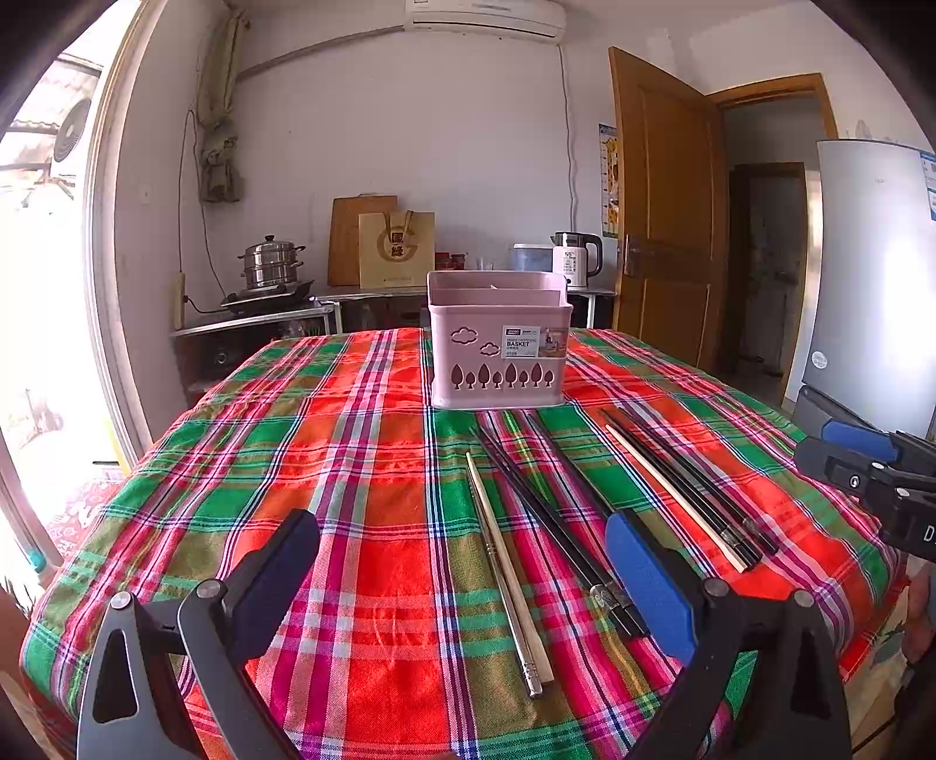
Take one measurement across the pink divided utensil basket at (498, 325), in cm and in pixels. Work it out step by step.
Physical size ≈ 13.9 cm
Opposite edges: (432, 340), (567, 339)
Size in the image = √((567 - 432)² + (340 - 339)²) = 135 px
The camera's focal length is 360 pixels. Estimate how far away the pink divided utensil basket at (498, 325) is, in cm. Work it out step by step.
Depth = focal length × physical size / size in the image = 360 × 13.9 / 135 = 37.1 cm
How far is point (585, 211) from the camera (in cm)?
162.2
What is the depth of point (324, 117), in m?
1.230
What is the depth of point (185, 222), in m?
1.038
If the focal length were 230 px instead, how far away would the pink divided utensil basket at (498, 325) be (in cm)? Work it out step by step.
Depth = focal length × physical size / size in the image = 230 × 13.9 / 135 = 23.7 cm
